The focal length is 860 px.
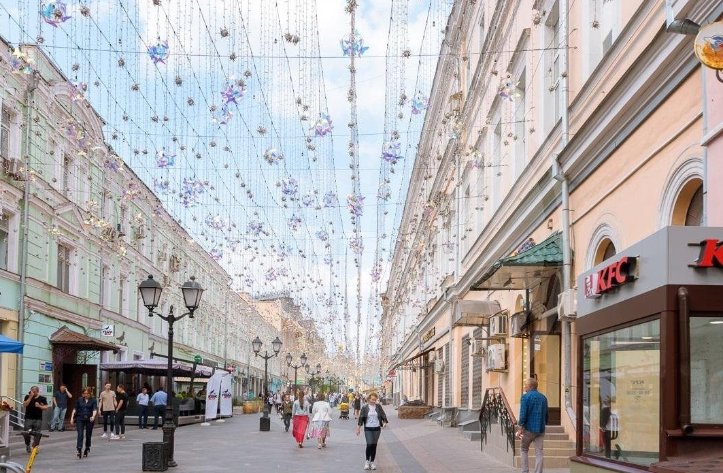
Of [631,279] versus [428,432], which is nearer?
[631,279]

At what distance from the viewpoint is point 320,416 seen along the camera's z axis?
22.1m

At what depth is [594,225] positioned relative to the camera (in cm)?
1411

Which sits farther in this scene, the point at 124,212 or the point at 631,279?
the point at 124,212

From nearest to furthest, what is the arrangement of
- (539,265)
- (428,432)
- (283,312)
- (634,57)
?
1. (634,57)
2. (539,265)
3. (428,432)
4. (283,312)

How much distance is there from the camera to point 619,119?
1242cm

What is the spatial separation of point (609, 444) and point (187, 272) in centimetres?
4489

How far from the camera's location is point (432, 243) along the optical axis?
43581 mm

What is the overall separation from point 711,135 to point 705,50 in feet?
3.19

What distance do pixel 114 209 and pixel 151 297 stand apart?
74.5ft

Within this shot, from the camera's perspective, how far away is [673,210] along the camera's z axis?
1065 centimetres

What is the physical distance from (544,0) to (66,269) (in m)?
21.9

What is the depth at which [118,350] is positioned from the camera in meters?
31.2

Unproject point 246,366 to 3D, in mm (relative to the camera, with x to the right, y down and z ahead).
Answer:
(-9883, 11171, 74192)

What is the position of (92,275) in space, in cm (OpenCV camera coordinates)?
(-1106, 162, 3553)

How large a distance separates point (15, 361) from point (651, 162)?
21703mm

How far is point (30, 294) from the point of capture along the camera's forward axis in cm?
2818

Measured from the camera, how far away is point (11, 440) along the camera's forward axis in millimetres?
22661

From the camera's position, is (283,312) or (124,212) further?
(283,312)

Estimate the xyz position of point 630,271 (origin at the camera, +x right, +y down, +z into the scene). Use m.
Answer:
(2.59, 0.33, 8.30)

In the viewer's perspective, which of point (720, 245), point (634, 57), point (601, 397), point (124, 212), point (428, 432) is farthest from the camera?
point (124, 212)

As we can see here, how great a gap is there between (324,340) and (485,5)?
141 ft

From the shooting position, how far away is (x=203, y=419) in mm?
39377
